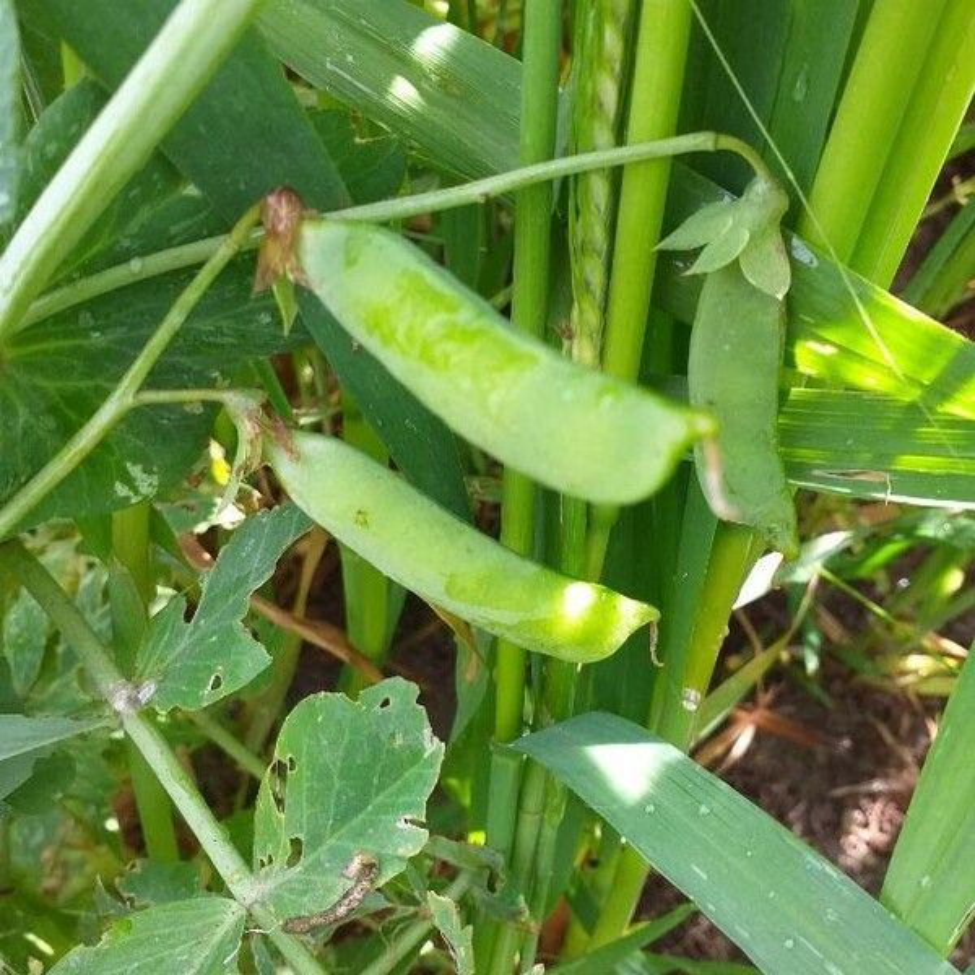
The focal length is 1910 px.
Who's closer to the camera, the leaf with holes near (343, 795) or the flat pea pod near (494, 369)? The flat pea pod
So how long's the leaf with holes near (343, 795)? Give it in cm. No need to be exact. 4 centimetres
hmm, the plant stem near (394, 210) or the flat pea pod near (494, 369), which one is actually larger The plant stem
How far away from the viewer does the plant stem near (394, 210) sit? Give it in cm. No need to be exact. 27 centimetres
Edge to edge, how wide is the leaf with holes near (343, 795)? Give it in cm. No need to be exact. 3 centimetres
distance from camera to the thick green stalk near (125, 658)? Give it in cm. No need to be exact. 36 centimetres
